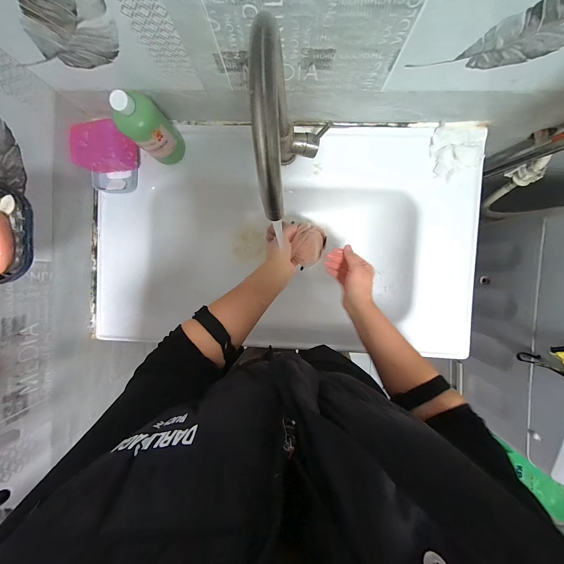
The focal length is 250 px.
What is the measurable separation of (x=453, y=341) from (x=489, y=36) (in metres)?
0.489

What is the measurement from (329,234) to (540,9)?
0.457 meters

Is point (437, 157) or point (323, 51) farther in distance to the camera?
point (437, 157)

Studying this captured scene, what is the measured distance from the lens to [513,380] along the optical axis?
529mm

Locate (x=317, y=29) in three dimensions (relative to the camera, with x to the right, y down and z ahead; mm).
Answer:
(45, -317, 312)

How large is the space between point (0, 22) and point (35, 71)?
2.28 inches

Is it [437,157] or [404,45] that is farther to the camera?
[437,157]

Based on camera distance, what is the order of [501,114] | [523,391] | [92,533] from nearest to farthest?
[92,533] < [501,114] < [523,391]

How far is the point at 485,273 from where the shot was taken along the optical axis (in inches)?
24.32

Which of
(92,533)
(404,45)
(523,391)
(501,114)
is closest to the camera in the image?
(92,533)

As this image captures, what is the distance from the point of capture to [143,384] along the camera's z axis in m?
0.300

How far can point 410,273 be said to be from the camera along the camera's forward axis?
0.540 metres

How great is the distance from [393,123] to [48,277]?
715 mm

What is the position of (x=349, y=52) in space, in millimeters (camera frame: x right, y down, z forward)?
(93, -317, 344)

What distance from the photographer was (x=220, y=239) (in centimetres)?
65.0

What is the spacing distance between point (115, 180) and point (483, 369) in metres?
0.946

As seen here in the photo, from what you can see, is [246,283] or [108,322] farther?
[108,322]

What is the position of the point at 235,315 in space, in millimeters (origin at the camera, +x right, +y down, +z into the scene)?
(-71, 52, 383)

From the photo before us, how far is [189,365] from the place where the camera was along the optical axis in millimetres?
347

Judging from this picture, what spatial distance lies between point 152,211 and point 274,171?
41.9cm

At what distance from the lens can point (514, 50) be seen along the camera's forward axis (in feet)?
1.074

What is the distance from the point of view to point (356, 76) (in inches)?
15.06

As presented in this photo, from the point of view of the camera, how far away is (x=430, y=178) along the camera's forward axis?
0.509 m
